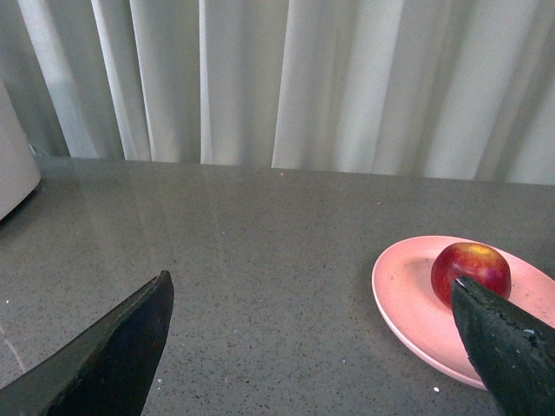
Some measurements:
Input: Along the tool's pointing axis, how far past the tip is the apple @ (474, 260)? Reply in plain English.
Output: Still 21.5cm.
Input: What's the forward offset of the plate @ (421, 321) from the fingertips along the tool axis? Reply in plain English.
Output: Close to 19.5cm.
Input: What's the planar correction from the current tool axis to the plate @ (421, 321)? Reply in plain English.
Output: The move is 15.2cm right and 22.7cm down.
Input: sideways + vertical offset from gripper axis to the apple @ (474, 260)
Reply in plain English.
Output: You'd move 20.3cm right and 15.8cm down.
